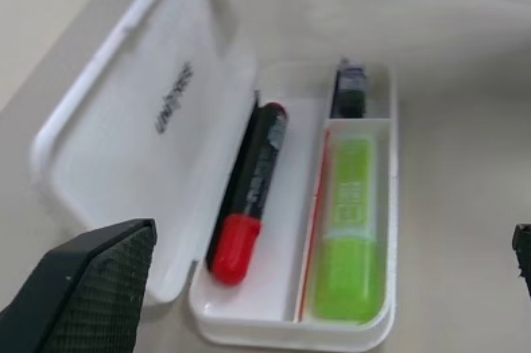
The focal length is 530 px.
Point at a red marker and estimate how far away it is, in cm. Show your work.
Pixel: (240, 225)
Edge pixels: (232, 189), (266, 197)
Size in pixels = √((266 - 232)² + (197 - 189)²) = 35 px
Physical size ≈ 1.6 cm
Distance from the camera = focal length × physical size / size in pixels = 530 × 1.6 / 35 = 24.2 cm
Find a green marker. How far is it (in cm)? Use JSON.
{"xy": [348, 282], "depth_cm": 21.1}
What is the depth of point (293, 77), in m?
0.327
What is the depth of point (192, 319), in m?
0.228
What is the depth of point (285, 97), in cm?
32.0
